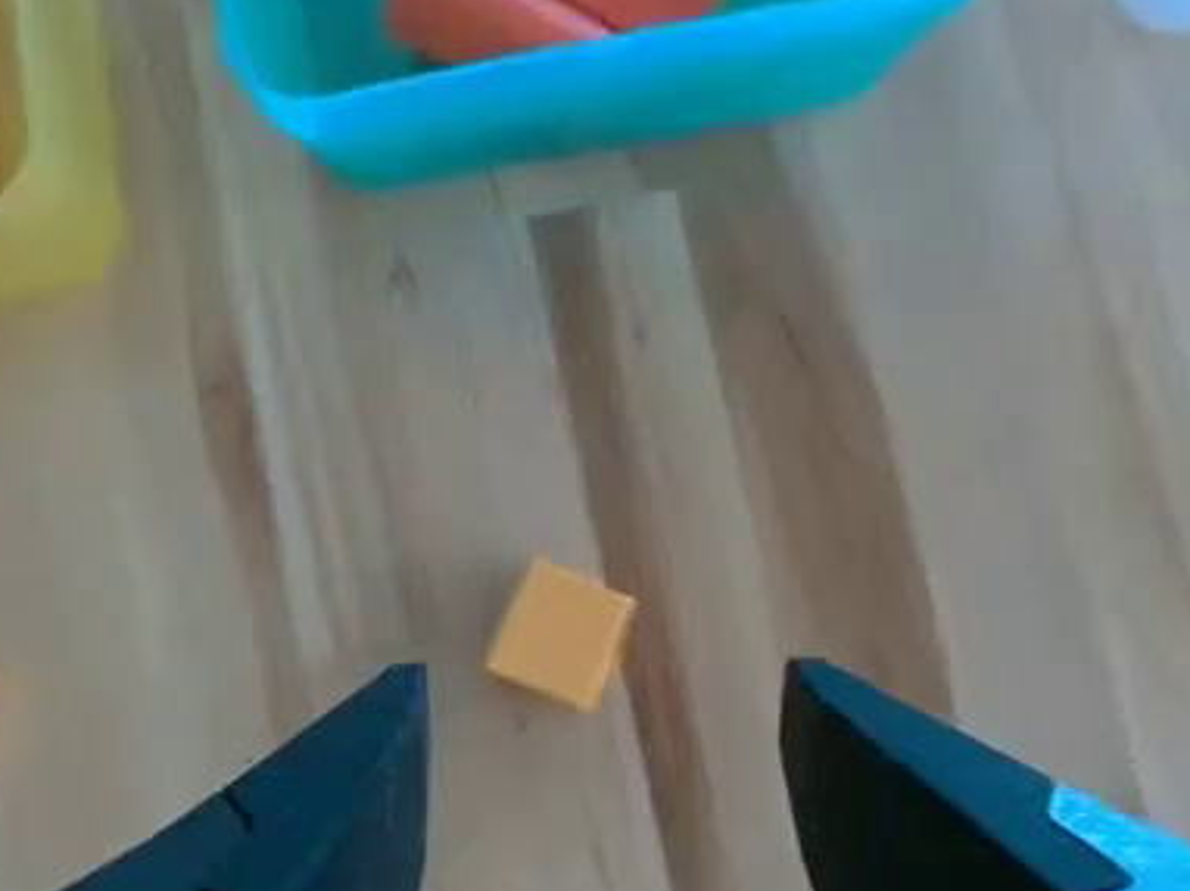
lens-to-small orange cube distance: 10 inches.
